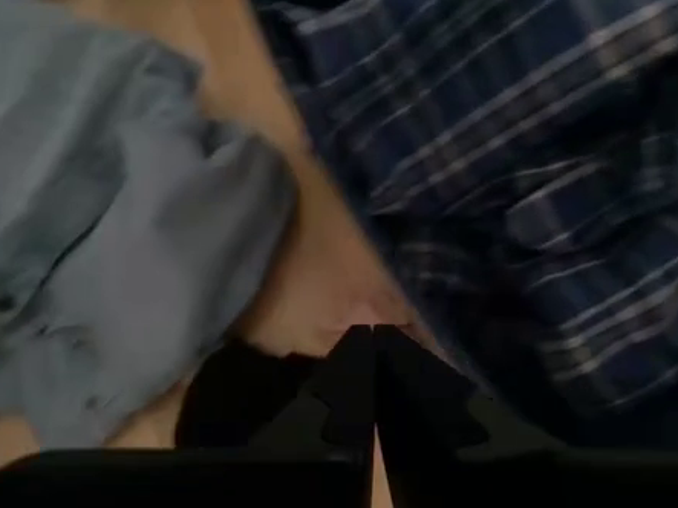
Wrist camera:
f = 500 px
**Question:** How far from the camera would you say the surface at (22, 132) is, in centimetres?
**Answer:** 41.5 cm.

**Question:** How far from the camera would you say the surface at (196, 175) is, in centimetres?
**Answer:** 38.8 cm.

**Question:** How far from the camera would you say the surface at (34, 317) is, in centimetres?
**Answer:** 43.3 cm.

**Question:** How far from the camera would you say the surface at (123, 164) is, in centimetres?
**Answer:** 42.7 cm.

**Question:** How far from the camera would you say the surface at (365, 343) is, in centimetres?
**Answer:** 9.3 cm.

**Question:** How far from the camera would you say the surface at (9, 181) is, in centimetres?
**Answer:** 40.6 cm.

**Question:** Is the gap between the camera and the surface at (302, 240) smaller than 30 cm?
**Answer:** No.

